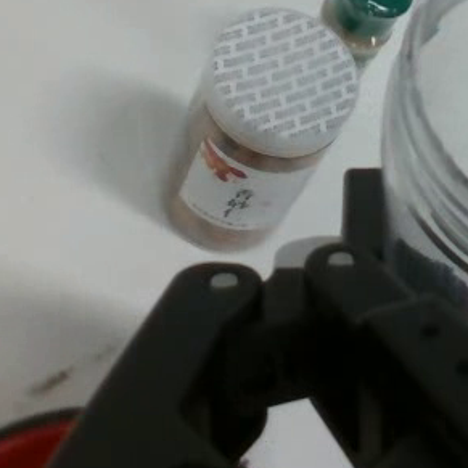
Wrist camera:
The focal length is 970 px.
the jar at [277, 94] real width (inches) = 2.2
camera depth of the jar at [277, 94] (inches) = 15.4
